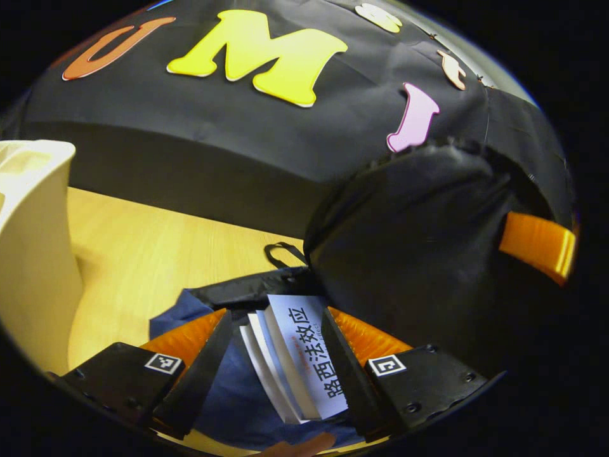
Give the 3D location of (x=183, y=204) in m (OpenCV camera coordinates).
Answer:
(-0.268, -0.064, 0.395)

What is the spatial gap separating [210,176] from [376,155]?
1.365 feet

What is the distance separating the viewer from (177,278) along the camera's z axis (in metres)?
0.24

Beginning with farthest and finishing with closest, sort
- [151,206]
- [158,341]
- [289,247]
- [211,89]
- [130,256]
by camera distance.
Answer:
[289,247] → [151,206] → [211,89] → [130,256] → [158,341]

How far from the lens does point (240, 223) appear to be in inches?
19.24

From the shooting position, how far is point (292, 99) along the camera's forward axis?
0.35m

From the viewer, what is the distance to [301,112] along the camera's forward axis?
37.5 cm

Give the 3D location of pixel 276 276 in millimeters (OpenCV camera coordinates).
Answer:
(-37, 72, 260)

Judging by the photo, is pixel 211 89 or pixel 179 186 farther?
pixel 179 186

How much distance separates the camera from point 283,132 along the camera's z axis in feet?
1.27

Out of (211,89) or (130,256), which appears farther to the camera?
(211,89)

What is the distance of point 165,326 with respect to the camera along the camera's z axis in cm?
14.2

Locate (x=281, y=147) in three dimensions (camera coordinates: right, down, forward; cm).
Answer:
(-4.4, -19.8, 40.5)

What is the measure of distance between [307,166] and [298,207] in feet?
0.39

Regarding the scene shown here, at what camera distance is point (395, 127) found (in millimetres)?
456

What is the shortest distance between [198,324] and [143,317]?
128mm

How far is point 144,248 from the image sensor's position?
24.7cm

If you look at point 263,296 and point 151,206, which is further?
point 151,206

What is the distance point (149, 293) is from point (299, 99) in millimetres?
482

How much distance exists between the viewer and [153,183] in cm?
33.4

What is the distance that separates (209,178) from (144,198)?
160 millimetres

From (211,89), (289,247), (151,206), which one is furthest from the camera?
(289,247)

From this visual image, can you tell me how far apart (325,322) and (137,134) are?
463 mm
